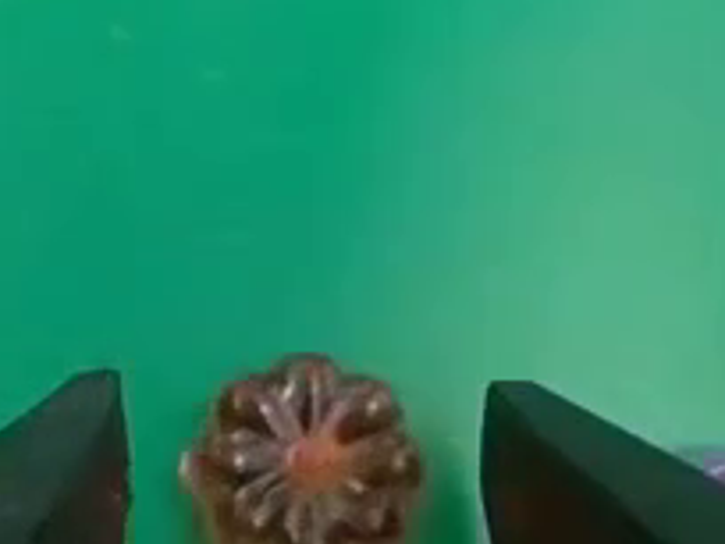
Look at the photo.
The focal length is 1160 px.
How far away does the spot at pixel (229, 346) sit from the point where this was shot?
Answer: 12.2 centimeters
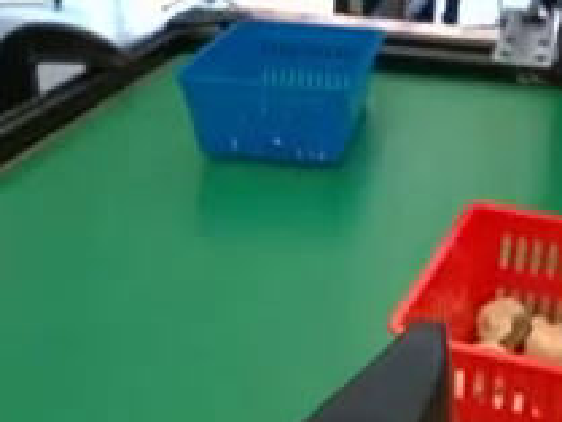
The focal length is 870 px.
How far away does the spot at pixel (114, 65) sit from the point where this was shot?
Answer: 69.0 centimeters
